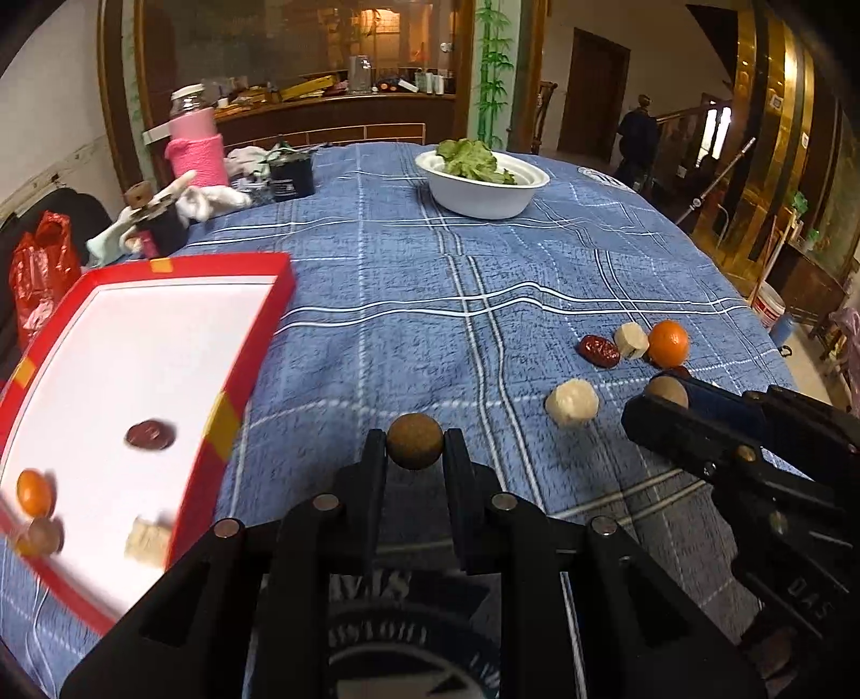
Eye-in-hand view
**Question:** Would nudging the tan round pastry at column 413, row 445 leftward in the camera's view give it more room from the red date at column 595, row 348?
(A) yes (B) no
**Answer:** A

**Question:** Which side edge of the frame is the red date closest to: right or left?
(A) left (B) right
**Answer:** B

